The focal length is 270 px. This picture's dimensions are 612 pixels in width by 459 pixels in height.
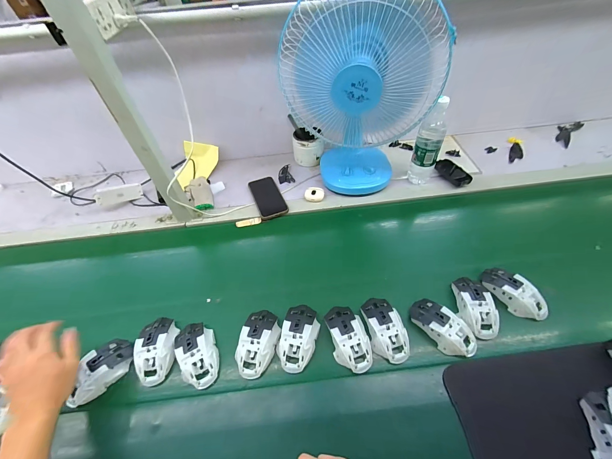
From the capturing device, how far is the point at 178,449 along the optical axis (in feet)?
1.305

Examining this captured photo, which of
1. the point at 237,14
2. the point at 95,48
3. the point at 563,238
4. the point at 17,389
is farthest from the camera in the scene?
the point at 563,238

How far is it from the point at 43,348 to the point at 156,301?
35.9cm

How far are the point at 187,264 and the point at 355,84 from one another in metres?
0.641

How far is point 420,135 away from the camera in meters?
0.657

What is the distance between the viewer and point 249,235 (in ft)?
2.649

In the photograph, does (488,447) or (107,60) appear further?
(488,447)

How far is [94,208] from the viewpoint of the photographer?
78.3 cm

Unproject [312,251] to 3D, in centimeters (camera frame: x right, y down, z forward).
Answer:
(2.1, 6.4, 79.0)

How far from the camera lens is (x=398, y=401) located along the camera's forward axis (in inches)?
16.19

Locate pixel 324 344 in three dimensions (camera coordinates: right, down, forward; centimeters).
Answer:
(3.5, 21.1, 48.6)

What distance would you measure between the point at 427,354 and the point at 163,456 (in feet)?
1.459

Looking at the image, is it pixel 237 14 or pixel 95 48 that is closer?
pixel 95 48

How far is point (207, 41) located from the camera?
2.074 feet

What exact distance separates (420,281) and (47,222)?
1025 mm

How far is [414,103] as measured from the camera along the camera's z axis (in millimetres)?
548

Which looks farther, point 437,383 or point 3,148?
point 3,148

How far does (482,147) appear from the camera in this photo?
0.849m

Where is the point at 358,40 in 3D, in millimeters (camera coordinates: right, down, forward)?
(106, -380, 536)

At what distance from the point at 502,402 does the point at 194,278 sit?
774 millimetres

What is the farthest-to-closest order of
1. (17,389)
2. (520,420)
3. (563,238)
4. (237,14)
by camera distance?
1. (563,238)
2. (237,14)
3. (520,420)
4. (17,389)

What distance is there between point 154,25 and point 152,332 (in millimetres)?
623

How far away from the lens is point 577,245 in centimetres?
96.6
